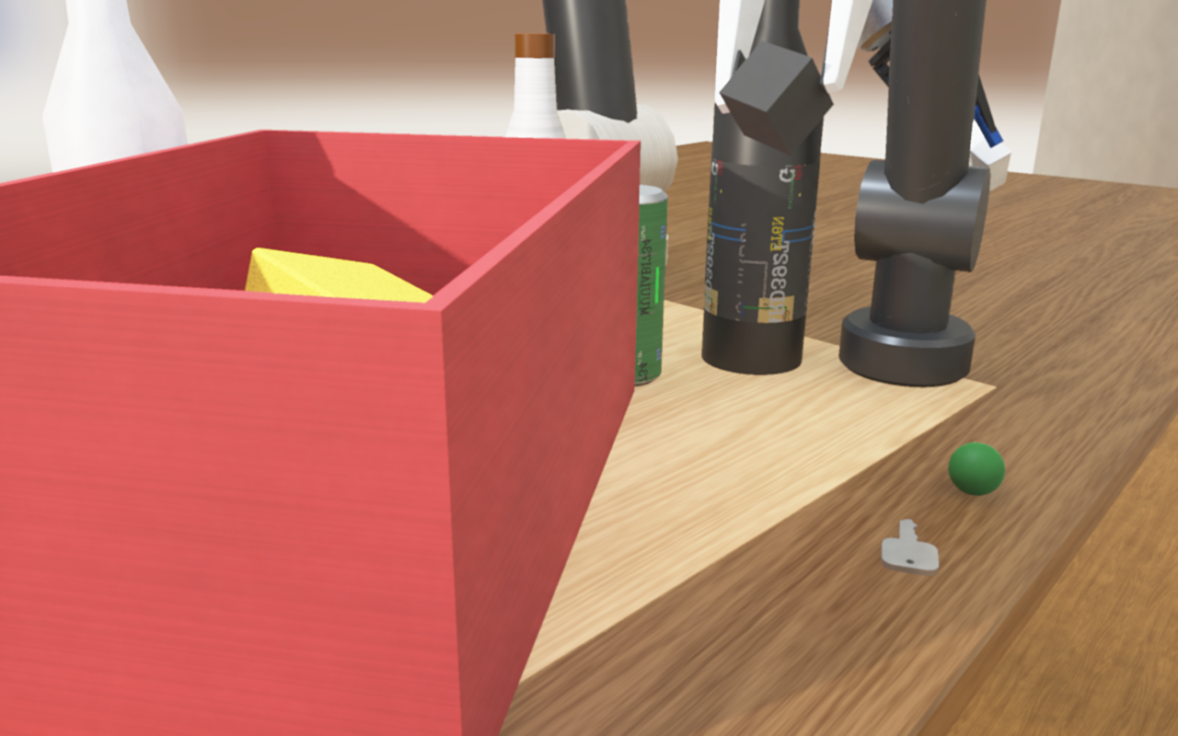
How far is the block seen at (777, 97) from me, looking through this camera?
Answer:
about 0.312 metres
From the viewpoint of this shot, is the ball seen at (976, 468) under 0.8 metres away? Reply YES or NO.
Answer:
YES
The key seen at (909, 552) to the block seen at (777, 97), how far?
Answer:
about 0.246 metres
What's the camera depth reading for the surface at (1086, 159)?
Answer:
about 4.467 metres
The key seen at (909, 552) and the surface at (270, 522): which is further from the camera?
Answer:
the key seen at (909, 552)
